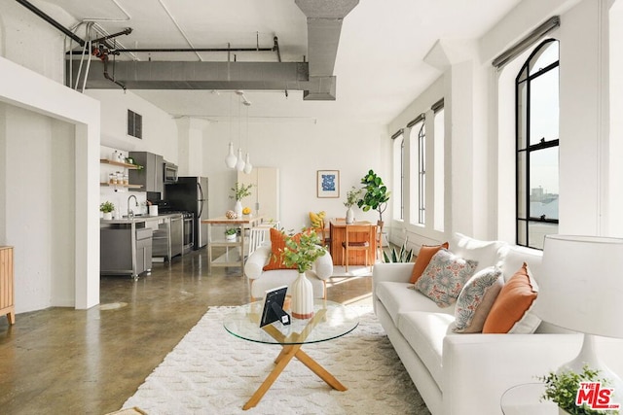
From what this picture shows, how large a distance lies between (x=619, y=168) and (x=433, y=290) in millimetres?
1550

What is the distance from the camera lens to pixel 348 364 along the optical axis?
2785mm

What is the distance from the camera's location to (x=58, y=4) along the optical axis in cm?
375

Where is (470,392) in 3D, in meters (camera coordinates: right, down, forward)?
(0.69, 0.80, 1.60)

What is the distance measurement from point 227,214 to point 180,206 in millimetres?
2855

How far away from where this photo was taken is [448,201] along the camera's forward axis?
4691 mm

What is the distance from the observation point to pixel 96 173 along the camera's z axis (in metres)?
4.41

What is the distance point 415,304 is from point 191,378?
1.71m

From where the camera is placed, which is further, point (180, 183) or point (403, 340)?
point (180, 183)

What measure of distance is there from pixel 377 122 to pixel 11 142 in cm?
763

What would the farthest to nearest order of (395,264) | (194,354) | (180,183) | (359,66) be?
(180,183) > (359,66) > (395,264) > (194,354)

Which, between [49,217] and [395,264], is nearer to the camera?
[395,264]

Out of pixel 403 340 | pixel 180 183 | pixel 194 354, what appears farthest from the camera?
pixel 180 183

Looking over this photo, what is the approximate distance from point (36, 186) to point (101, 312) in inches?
62.4

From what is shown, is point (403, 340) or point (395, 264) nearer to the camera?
point (403, 340)

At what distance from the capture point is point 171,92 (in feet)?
22.6

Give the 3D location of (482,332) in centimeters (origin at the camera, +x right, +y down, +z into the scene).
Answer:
(93, 69, 203)

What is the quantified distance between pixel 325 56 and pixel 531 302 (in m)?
3.46

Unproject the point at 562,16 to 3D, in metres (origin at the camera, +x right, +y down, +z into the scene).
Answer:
(2.12, -1.62, 3.14)

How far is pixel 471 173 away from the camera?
4520 mm

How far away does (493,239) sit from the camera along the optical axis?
4434 mm

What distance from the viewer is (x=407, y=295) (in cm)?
301

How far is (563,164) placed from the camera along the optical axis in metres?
3.10
